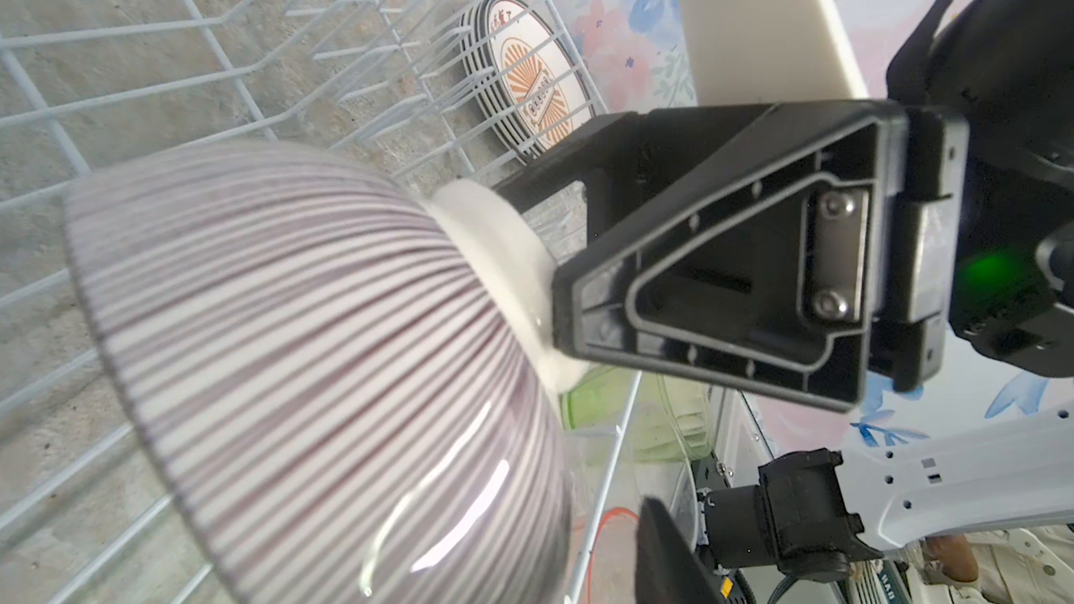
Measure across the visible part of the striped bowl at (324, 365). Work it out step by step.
True size: about 4.6 cm
Opposite edges: (176, 505), (507, 324)
Apparent size = sqrt((507 - 176)^2 + (505 - 324)^2) = 377 px
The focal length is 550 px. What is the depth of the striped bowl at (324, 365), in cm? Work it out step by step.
Depth = focal length * true size / apparent size = 550 * 4.6 / 377 = 6.7 cm
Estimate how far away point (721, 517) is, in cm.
50.8
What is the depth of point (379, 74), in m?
0.392
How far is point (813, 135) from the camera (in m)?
0.113
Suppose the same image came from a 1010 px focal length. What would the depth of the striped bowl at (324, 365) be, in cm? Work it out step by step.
Depth = focal length * true size / apparent size = 1010 * 4.6 / 377 = 12.3 cm
